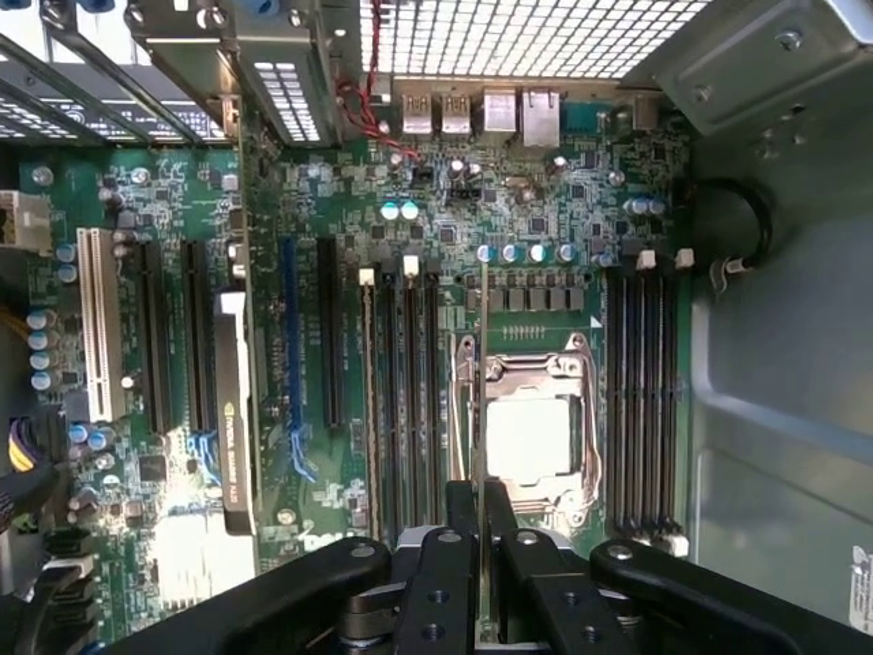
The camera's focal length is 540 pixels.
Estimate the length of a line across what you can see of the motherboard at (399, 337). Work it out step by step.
True size ≈ 32.1 cm
Edges: (42, 401), (688, 286)
Apparent size = sqrt((688 - 42)^2 + (401 - 286)^2) = 656 px
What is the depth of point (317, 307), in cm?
25.9
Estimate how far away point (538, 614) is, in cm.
8.2
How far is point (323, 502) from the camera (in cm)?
26.7
